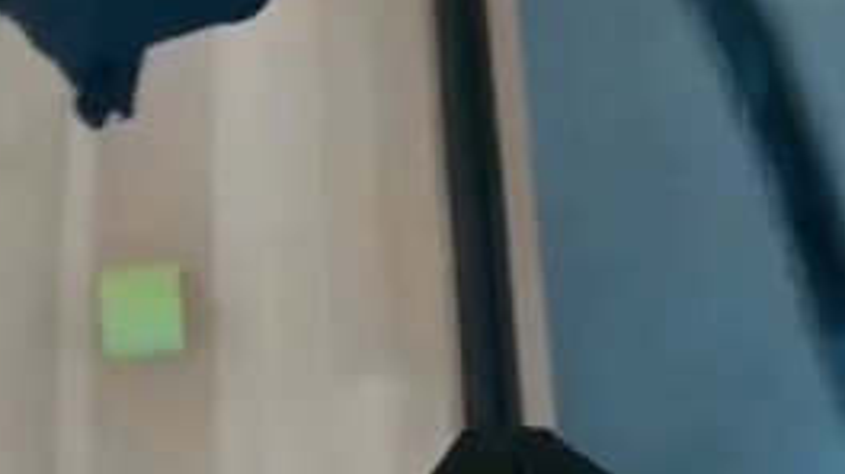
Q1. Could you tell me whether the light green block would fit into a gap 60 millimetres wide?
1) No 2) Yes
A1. 2) Yes

